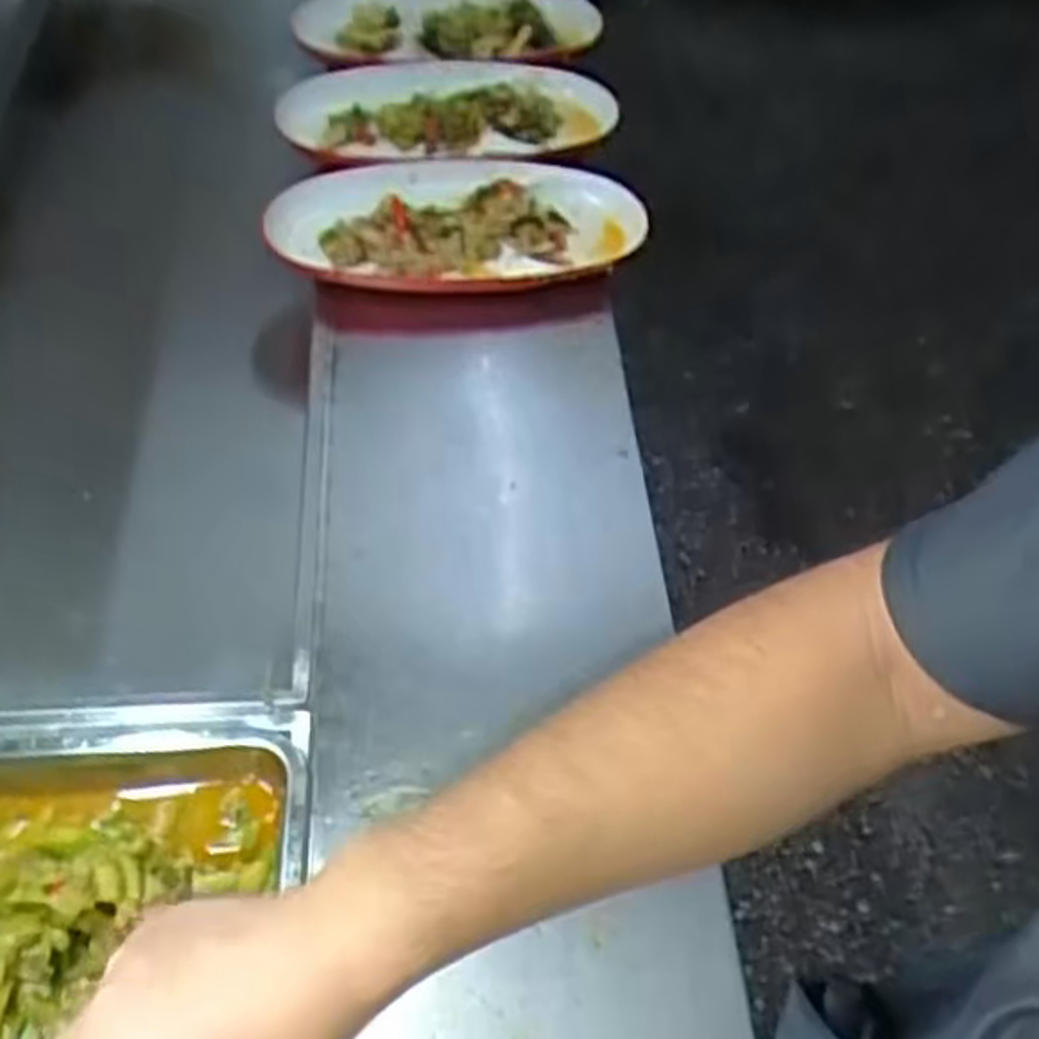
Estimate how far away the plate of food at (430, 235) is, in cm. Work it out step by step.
Edges: (261, 227), (649, 227)
Real size ≈ 34.2 cm
Size in pixels = 649 − 261 = 388 px
Focal length ≈ 1110 px
Depth = focal length × real size / size in pixels = 1110 × 34.2 / 388 = 97.8 cm
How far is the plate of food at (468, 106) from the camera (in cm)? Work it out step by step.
Edges: (273, 117), (619, 104)
Real size ≈ 32.6 cm
Size in pixels = √((619 − 273)² + (117 − 104)²) = 346 px
Depth = focal length × real size / size in pixels = 1110 × 32.6 / 346 = 104.6 cm
